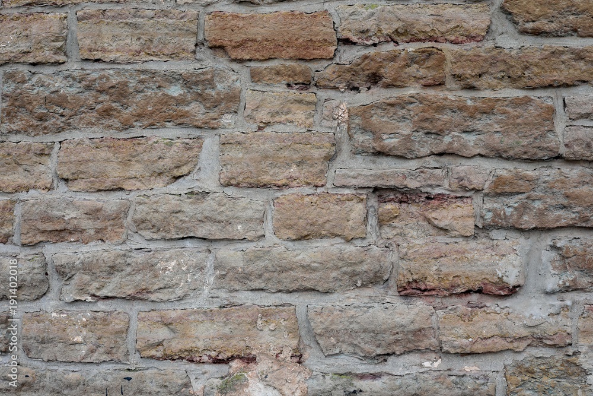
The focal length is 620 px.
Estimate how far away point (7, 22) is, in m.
1.535
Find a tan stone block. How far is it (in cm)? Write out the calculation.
Position in the image: (272, 34)
Opposite edges: (204, 33), (335, 37)
Apparent size = sqrt((335 - 204)**2 + (37 - 33)**2) = 131 px
Real size ~ 32.1 cm
Depth = focal length * real size / apparent size = 620 * 32.1 / 131 = 151.9 cm
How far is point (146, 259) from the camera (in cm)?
149.9
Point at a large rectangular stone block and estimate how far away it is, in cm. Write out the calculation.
Position in the image: (455, 127)
Opposite edges: (350, 126), (554, 129)
Apparent size = sqrt((554 - 350)**2 + (129 - 126)**2) = 204 px
Real size ~ 49.9 cm
Depth = focal length * real size / apparent size = 620 * 49.9 / 204 = 151.7 cm
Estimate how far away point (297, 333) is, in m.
1.487
